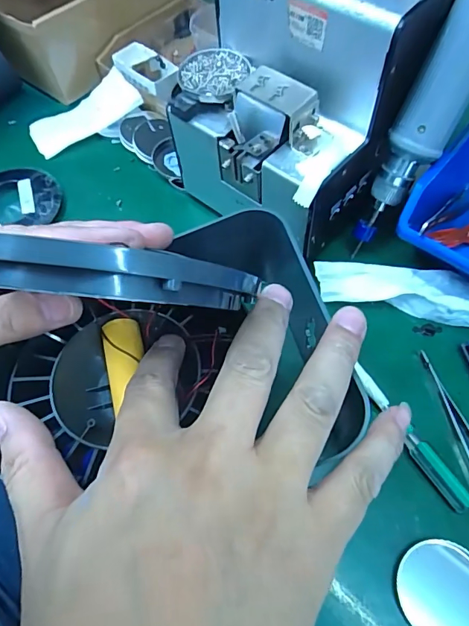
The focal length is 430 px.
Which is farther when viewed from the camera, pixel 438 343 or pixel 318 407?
pixel 438 343

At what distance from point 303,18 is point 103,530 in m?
0.270

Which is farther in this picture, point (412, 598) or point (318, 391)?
point (412, 598)

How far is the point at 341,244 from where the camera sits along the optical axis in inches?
12.79

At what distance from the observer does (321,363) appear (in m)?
0.176

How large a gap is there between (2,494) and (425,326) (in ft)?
1.241

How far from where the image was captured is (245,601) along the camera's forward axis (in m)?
0.130

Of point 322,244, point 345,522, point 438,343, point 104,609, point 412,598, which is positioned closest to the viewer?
point 104,609

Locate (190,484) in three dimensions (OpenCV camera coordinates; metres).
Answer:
(-0.015, 0.059, 0.144)

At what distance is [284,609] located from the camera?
0.440 ft

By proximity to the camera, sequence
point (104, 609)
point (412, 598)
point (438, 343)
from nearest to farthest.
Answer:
point (104, 609) < point (412, 598) < point (438, 343)

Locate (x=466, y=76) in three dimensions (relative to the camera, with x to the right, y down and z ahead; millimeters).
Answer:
(130, -131, 244)

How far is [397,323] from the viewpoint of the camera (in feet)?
0.971

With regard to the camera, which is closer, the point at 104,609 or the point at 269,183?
the point at 104,609

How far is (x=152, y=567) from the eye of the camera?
12.9 cm

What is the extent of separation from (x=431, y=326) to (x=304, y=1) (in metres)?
0.209

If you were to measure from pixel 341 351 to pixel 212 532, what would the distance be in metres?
0.090

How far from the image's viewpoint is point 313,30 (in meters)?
0.246

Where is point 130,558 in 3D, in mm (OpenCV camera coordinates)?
(-33, 78, 131)

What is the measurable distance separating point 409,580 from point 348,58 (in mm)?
292

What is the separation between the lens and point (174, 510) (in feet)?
0.454

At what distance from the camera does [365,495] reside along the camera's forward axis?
0.159 metres

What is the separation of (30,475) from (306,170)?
0.216 m
